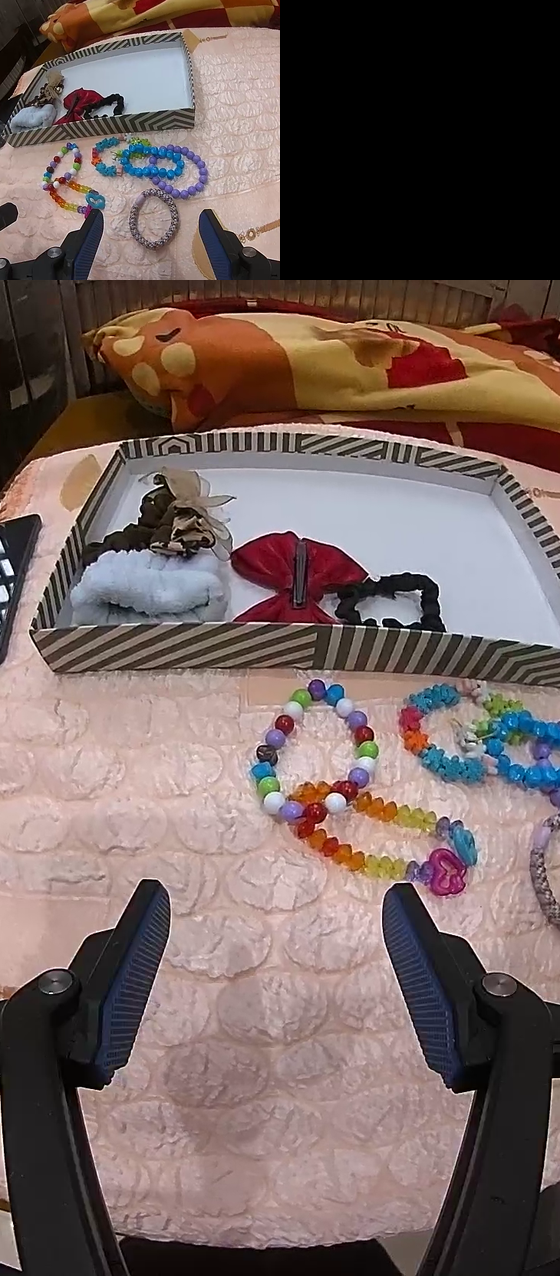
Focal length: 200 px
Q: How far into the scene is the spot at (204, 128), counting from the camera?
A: 244mm.
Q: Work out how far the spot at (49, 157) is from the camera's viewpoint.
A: 276mm.
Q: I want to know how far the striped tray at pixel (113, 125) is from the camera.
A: 251mm.
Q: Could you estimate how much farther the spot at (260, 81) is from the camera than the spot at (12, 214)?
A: 136mm.
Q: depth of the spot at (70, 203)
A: 224mm.
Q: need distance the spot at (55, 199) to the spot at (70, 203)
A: 22mm.
